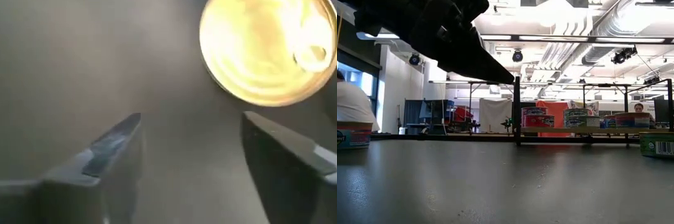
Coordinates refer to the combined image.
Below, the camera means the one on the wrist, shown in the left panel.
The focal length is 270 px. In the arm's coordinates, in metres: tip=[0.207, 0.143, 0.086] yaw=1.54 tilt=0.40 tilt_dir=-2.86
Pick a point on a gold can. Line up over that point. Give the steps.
Gold can: at (270, 33)
Spot straight below the gripper: (202, 104)
Gap right in the image ~ 0.044 m
Gap up in the image ~ 0.047 m
Image right, in the arm's axes = (cos(yaw), sin(yaw)) = (cos(1.54), sin(1.54)) = (0.031, 1.000)
Image up, in the arm's axes = (-sin(yaw), cos(yaw)) = (-1.000, 0.031)
Move = gap right * image right + gap up * image up = 0.044 * (0.031, 1.000) + 0.047 * (-1.000, 0.031) = (-0.046, 0.045) m
Goal = tip + move = (0.207, 0.143) + (-0.046, 0.045) = (0.161, 0.188) m
Distance to move = sqrt((-0.046)**2 + 0.045**2) = 0.064 m
Already lined up (within 0.02 m)? 0.064 >= 0.02, so no
